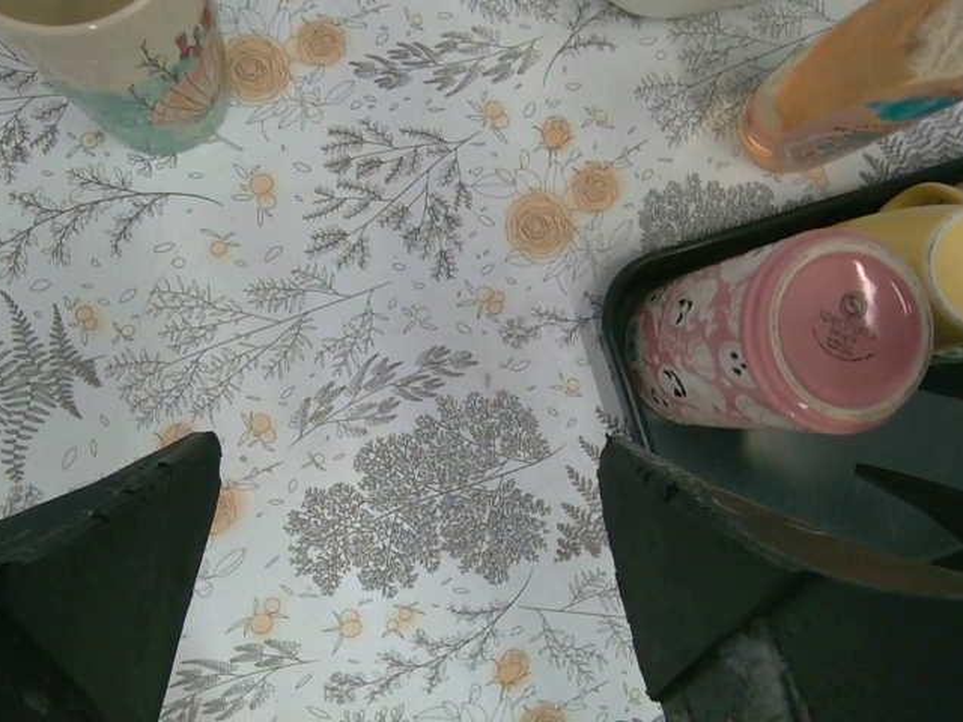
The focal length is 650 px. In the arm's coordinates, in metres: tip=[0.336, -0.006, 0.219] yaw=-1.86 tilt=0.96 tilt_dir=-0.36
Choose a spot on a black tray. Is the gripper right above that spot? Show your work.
Black tray: pixel (957, 442)
Spot straight below the gripper: (370, 434)
Error right in the image ~ 0.359 m
Error up in the image ~ -0.004 m
Image right, in the arm's axes = (cos(yaw), sin(yaw)) = (cos(-1.86), sin(-1.86)) = (-0.285, -0.958)
Image up, in the arm's axes = (-sin(yaw), cos(yaw)) = (0.958, -0.285)
Move = error right * image right + error up * image up = 0.359 * (-0.285, -0.958) + (-0.004) * (0.958, -0.285) = (-0.106, -0.343) m
New position = tip + move = (0.336, -0.006) + (-0.106, -0.343) = (0.230, -0.349) m
Distance to move = sqrt((-0.106)**2 + (-0.343)**2) = 0.359 m
Lined up (within 0.02 m)? 0.359 >= 0.02, so no
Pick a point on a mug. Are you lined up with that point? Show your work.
Mug: pixel (780, 342)
Spot straight below the gripper: (370, 434)
Error right in the image ~ 0.158 m
Error up in the image ~ 0.040 m
Image right, in the arm's axes = (cos(yaw), sin(yaw)) = (cos(-1.86), sin(-1.86)) = (-0.285, -0.958)
Image up, in the arm's axes = (-sin(yaw), cos(yaw)) = (0.958, -0.285)
Move = error right * image right + error up * image up = 0.158 * (-0.285, -0.958) + 0.040 * (0.958, -0.285) = (-0.007, -0.163) m
New position = tip + move = (0.336, -0.006) + (-0.007, -0.163) = (0.329, -0.169) m
Distance to move = sqrt((-0.007)**2 + (-0.163)**2) = 0.163 m
Lined up (within 0.02 m)? 0.163 >= 0.02, so no
